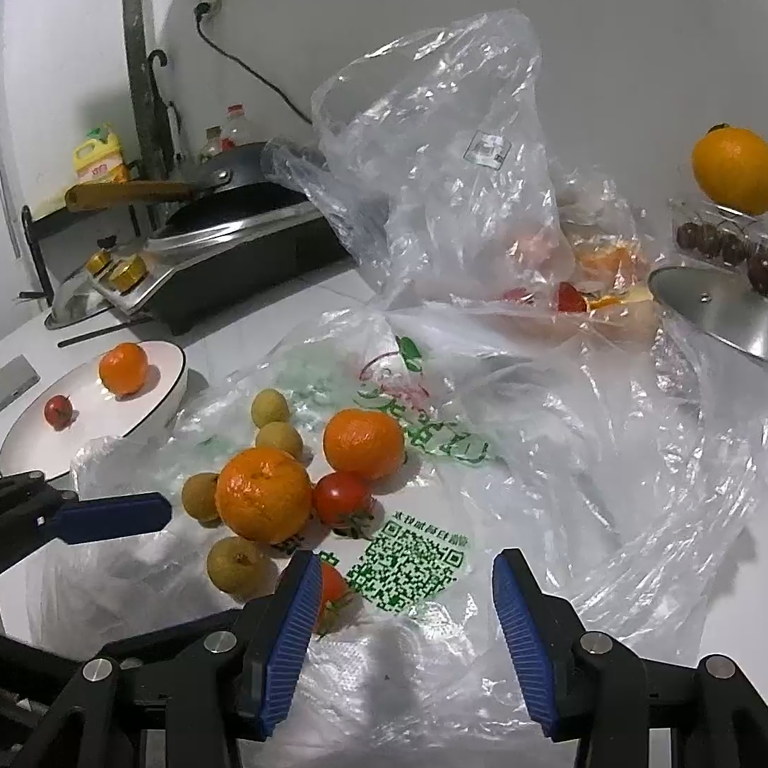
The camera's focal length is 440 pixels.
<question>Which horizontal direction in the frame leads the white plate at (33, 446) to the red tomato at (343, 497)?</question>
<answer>right</answer>
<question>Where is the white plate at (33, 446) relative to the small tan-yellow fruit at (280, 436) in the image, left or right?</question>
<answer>left</answer>
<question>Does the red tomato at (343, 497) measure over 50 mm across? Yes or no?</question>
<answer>No</answer>
